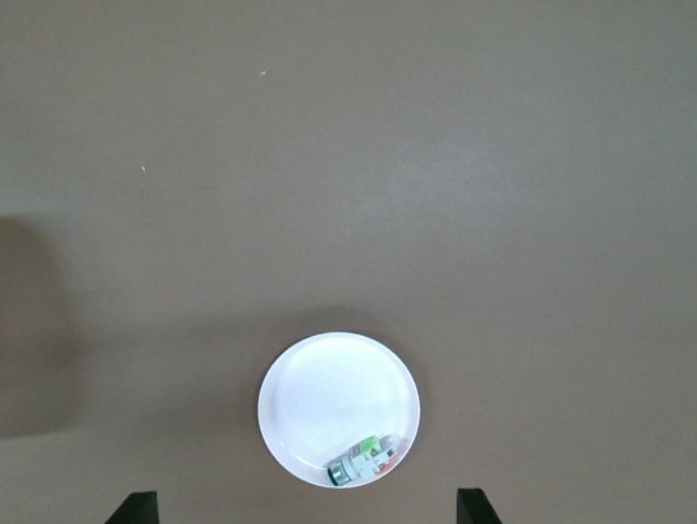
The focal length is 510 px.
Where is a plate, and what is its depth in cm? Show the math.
Location: (340, 388)
Edges: (257, 409), (419, 409)
Span in pixels = 419 - 257 = 162 px
Actual span: about 18.6 cm
Depth = focal length * actual span / span in pixels = 510 * 18.6 / 162 = 58.6 cm
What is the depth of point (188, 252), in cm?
56.9
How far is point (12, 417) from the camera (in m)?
0.60
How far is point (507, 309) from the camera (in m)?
0.57
